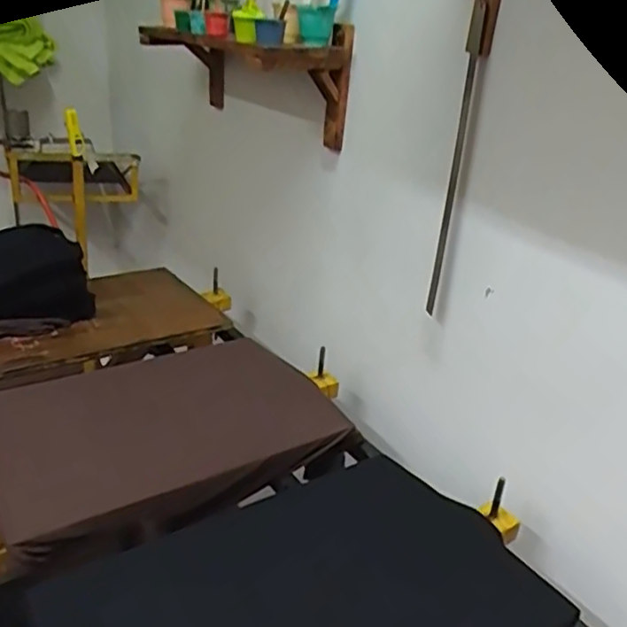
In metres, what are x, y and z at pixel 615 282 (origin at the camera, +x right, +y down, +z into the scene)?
(0.490, -0.051, 1.065)

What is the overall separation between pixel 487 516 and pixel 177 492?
0.500 m

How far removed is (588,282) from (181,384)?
2.586 feet

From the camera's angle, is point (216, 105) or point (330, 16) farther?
point (216, 105)

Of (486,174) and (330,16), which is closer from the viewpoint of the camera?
(486,174)

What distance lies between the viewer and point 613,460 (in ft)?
3.503

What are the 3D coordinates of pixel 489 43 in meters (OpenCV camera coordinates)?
(0.289, -0.443, 1.079)

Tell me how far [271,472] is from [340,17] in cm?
93.1

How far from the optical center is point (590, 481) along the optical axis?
3.590ft

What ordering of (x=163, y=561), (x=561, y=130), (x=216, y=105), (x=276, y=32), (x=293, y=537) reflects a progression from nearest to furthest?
(x=163, y=561) → (x=293, y=537) → (x=561, y=130) → (x=276, y=32) → (x=216, y=105)

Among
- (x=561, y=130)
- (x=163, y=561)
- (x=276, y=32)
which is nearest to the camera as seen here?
(x=163, y=561)

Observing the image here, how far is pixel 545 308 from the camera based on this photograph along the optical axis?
1152 mm

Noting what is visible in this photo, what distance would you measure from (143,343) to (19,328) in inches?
10.41

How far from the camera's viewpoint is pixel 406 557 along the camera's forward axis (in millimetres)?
1018

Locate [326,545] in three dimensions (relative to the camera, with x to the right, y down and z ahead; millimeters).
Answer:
(19, 343, 974)

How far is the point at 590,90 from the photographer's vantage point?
1.060 meters

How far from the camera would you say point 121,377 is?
128.8cm

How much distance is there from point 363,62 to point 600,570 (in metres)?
1.074

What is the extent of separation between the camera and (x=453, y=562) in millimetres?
1050

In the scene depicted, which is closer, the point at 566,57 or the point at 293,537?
the point at 293,537

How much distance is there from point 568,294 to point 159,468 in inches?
33.24

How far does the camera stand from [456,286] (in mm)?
1236

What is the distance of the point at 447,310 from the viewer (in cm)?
128.0
